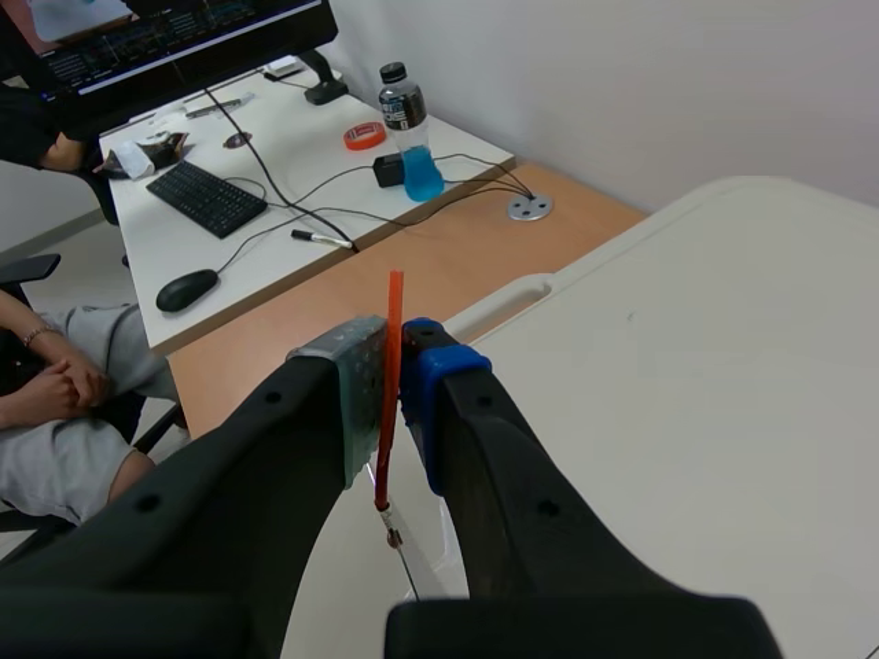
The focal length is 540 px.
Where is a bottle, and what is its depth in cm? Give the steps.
Position in the image: (401, 99)
Edges: (393, 63), (426, 200)
Span in pixels = √((426 - 393)² + (200 - 63)²) = 141 px
True span ≈ 22.6 cm
Depth = focal length × true span / span in pixels = 540 × 22.6 / 141 = 86.6 cm
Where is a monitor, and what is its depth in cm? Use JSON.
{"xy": [105, 61], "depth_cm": 101.9}
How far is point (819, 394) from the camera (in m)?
0.308
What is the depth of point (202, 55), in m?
1.087
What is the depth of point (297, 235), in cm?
93.8
